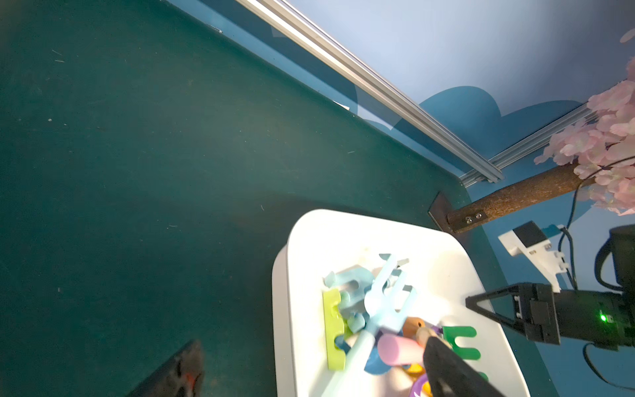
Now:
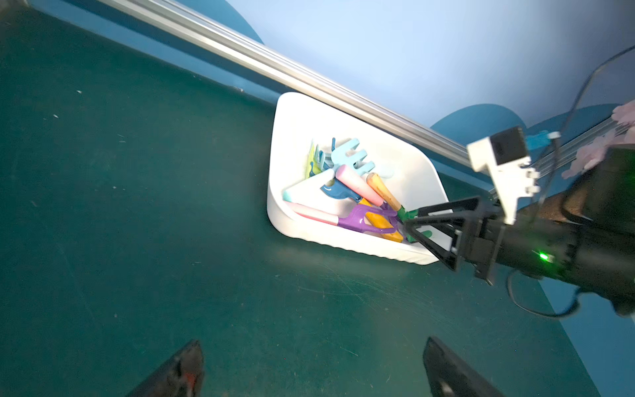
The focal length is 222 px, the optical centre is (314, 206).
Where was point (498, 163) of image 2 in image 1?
moved
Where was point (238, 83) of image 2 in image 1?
[217, 23]
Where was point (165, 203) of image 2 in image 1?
[126, 149]
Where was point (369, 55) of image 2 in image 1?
[368, 14]
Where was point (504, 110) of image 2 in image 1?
[483, 93]
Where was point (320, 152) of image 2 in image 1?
moved
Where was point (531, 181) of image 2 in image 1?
moved
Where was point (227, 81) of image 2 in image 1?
[203, 17]
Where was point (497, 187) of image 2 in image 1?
moved
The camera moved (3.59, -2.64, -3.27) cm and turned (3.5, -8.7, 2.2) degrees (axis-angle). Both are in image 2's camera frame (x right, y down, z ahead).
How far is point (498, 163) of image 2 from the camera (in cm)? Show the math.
Match in image 1: it moved, so can't triangulate
Estimated depth ~ 22.6 cm
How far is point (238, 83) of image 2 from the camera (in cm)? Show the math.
Match in image 1: (217, 23)
Lens distortion: small, but non-square pixels can throw off triangulation
Estimated depth ~ 41.6 cm
